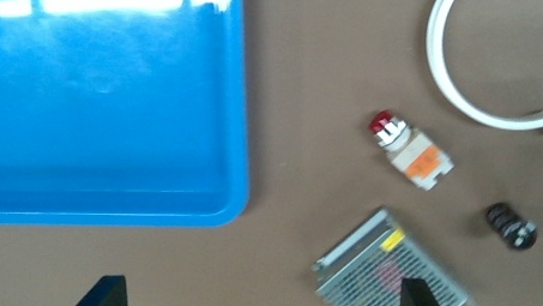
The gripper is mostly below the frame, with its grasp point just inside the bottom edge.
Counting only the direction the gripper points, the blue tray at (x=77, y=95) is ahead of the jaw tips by 11.2 inches.
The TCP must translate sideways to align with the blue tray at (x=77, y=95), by 7.7 inches left.
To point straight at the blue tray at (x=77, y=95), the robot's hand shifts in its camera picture up.
